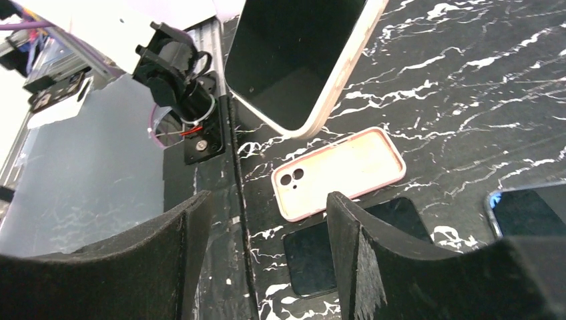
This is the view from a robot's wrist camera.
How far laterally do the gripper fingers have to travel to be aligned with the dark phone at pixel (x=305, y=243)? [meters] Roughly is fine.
I'd say 0.03m right.
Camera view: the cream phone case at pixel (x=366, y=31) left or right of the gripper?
The answer is right.
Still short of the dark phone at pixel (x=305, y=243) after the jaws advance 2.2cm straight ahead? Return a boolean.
True
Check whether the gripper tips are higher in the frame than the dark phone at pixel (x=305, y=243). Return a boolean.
True.
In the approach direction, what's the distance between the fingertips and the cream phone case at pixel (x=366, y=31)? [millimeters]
Around 32mm to go.
